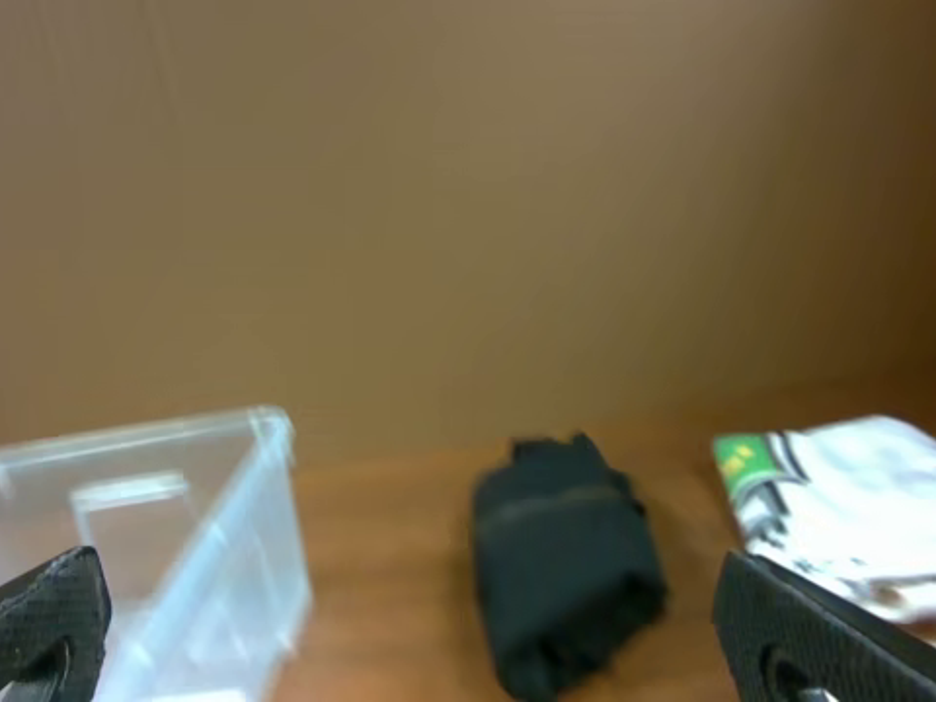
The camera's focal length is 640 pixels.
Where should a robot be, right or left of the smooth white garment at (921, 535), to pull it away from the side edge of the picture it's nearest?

Left

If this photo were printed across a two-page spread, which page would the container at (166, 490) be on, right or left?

Left

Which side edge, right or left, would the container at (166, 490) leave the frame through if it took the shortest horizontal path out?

Left

